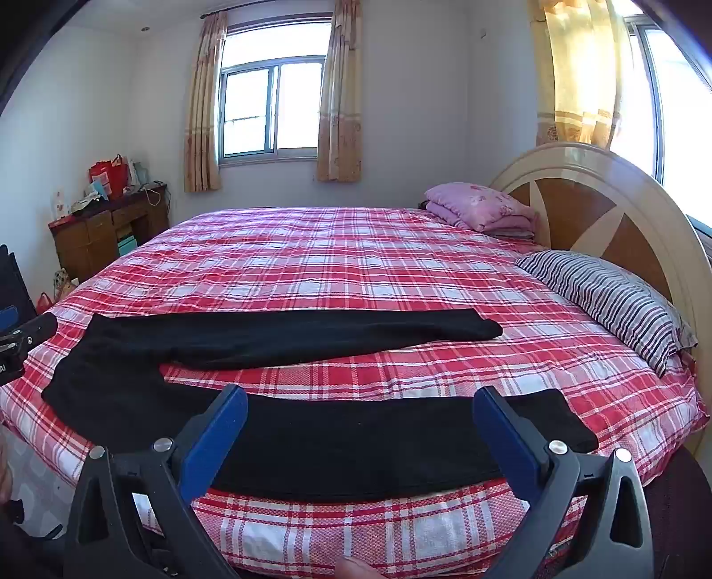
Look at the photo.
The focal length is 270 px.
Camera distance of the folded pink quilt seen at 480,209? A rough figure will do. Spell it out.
four feet
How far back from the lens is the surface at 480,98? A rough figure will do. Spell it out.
five feet
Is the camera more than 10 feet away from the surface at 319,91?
no
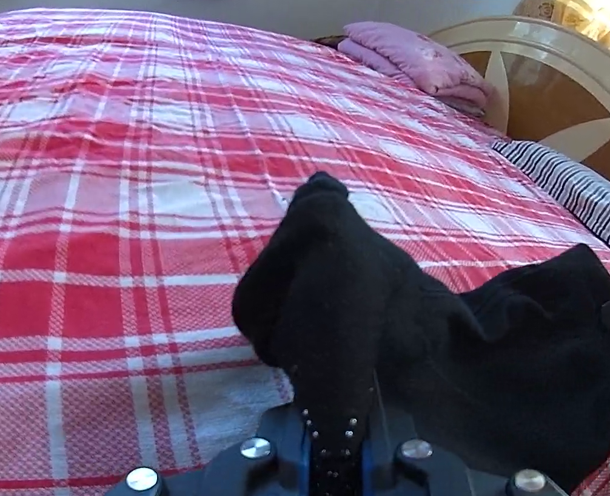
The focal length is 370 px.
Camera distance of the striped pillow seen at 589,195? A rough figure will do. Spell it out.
two feet
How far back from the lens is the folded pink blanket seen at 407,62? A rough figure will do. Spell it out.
four feet
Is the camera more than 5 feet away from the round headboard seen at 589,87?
no
